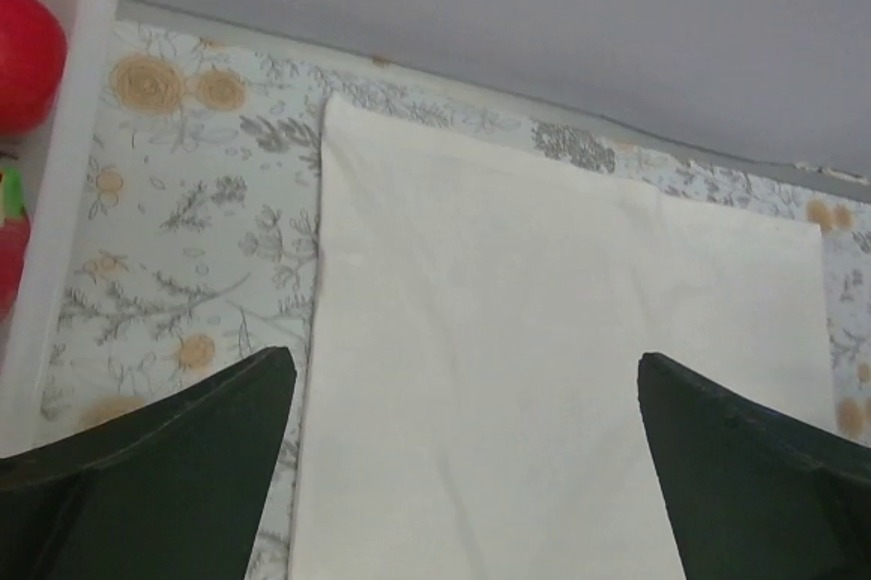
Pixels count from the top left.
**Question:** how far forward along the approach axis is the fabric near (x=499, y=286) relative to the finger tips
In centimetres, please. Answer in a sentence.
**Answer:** The fabric near (x=499, y=286) lies ahead of the gripper tips, along the gripper axis, by 19.4 centimetres.

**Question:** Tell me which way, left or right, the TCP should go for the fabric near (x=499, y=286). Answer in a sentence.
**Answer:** To reach the fabric near (x=499, y=286), the hand has to go right.

